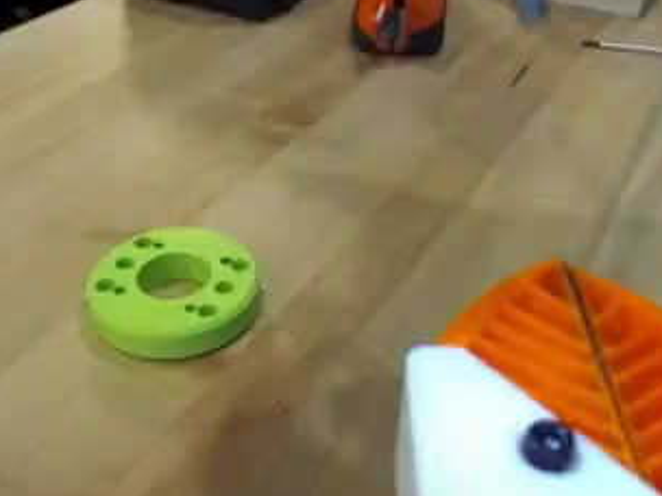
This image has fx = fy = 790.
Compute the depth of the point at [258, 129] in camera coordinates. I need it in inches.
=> 23.1
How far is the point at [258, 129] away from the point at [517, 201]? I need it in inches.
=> 7.8
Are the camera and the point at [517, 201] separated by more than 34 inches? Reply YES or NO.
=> NO
